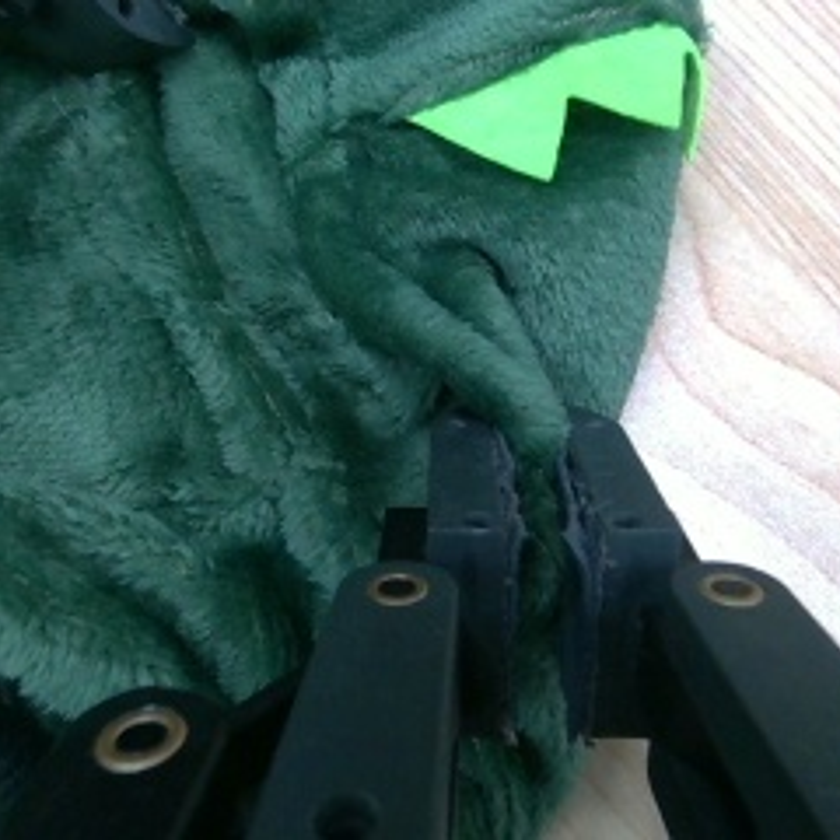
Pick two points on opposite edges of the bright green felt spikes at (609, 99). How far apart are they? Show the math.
Actual span: about 3.3 cm
Endpoints: (449, 143), (703, 74)
Apparent span = sqrt((703 - 449)^2 + (143 - 74)^2) = 263 px
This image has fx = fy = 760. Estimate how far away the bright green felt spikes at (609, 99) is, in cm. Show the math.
Distance from the camera = focal length * actual span / apparent span = 760 * 3.3 / 263 = 9.5 cm
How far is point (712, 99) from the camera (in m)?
0.127
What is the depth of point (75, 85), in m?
0.100
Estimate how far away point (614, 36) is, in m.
0.092
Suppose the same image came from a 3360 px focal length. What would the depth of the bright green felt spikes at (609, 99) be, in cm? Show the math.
Distance from the camera = focal length * actual span / apparent span = 3360 * 3.3 / 263 = 42.2 cm
